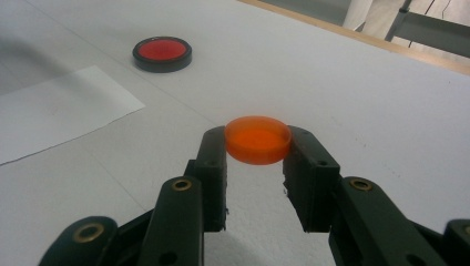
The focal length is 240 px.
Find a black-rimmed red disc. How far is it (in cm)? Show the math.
Pixel: (163, 53)
Endpoints: (133, 54), (191, 54)
Size in the image = 191 − 133 = 58 px
Actual size ≈ 6.5 cm
Distance from the camera = focal length × actual size / size in the image = 240 × 6.5 / 58 = 26.9 cm
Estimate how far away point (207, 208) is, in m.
0.07
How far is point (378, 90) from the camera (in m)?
0.28
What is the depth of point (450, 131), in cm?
23.2
